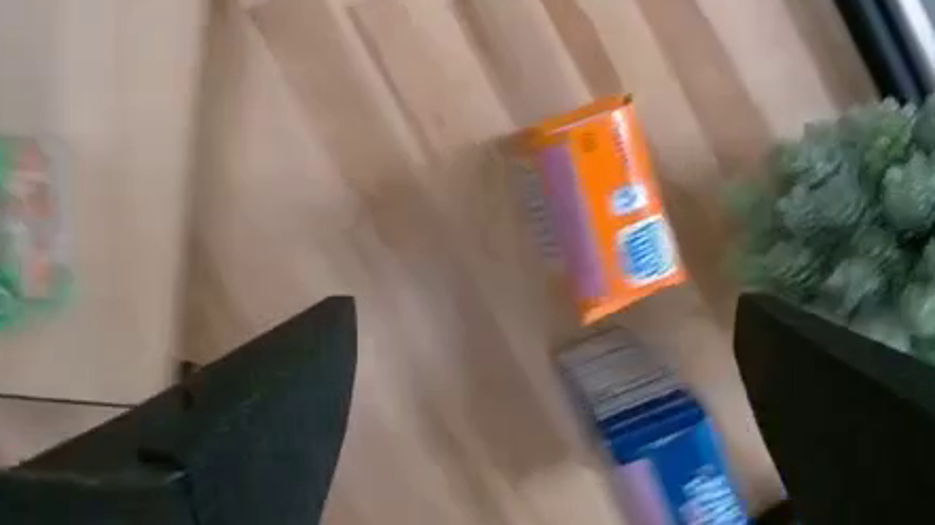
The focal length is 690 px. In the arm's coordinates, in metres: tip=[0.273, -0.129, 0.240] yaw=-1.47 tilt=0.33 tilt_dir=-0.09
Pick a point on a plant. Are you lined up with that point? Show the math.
Plant: at (933, 225)
Going straight down, the gripper lands at: (480, 220)
Error right in the image: about 0.165 m
Error up in the image: about 0.004 m
Image right, in the arm's axes = (cos(yaw), sin(yaw)) = (cos(-1.47), sin(-1.47)) = (0.101, -0.995)
Image up, in the arm's axes = (-sin(yaw), cos(yaw)) = (0.995, 0.101)
Move = error right * image right + error up * image up = 0.165 * (0.101, -0.995) + 0.004 * (0.995, 0.101) = (0.021, -0.164) m
New position = tip + move = (0.273, -0.129) + (0.021, -0.164) = (0.294, -0.293) m
Length of the move = sqrt(0.021^2 + (-0.164)^2) = 0.165 m
Lined up (within 0.02 m)? 0.165 >= 0.02, so no
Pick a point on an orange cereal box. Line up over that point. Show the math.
Orange cereal box: at (593, 212)
Going straight down, the gripper lands at: (480, 220)
Error right in the image: about 0.033 m
Error up in the image: about 0.011 m
Image right, in the arm's axes = (cos(yaw), sin(yaw)) = (cos(-1.47), sin(-1.47)) = (0.101, -0.995)
Image up, in the arm's axes = (-sin(yaw), cos(yaw)) = (0.995, 0.101)
Move = error right * image right + error up * image up = 0.033 * (0.101, -0.995) + 0.011 * (0.995, 0.101) = (0.014, -0.032) m
New position = tip + move = (0.273, -0.129) + (0.014, -0.032) = (0.287, -0.161) m
Length of the move = sqrt(0.014^2 + (-0.032)^2) = 0.035 m
Already lined up (within 0.02 m)? 0.035 >= 0.02, so no
